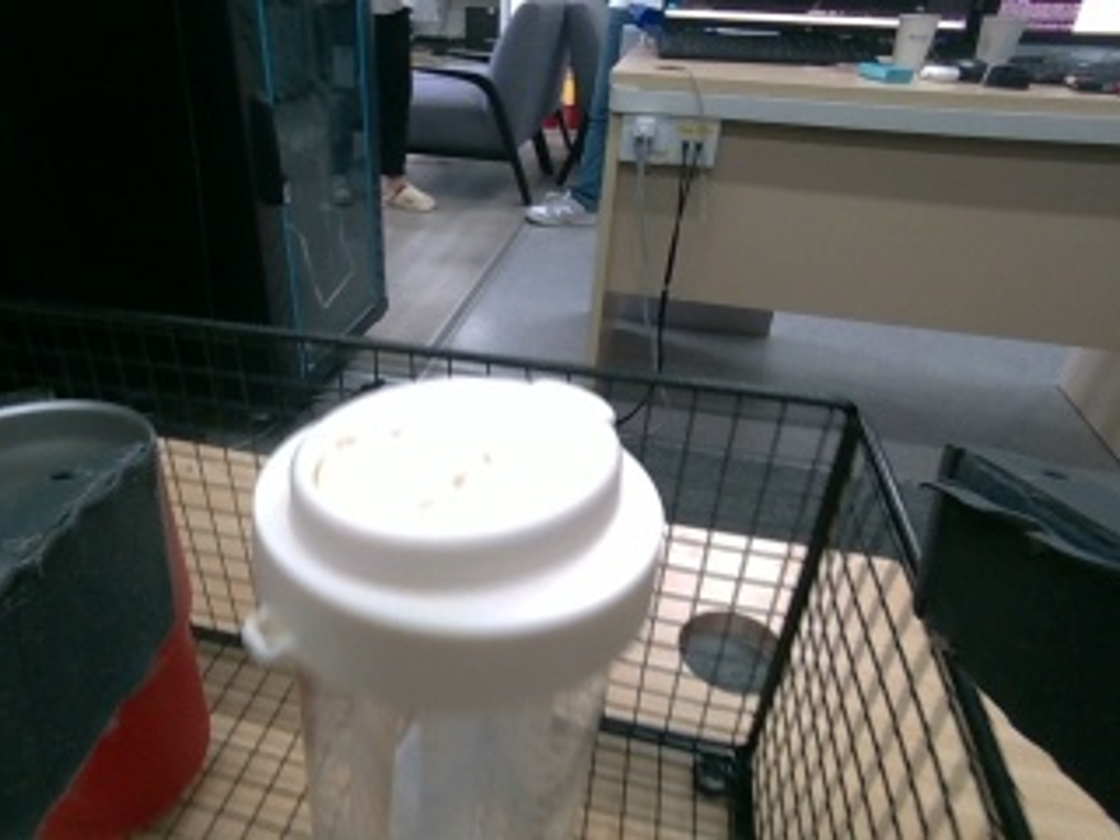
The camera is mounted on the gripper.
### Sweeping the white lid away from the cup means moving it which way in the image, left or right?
Left

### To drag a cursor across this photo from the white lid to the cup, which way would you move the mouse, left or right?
Right

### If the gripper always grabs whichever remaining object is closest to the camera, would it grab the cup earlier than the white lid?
No

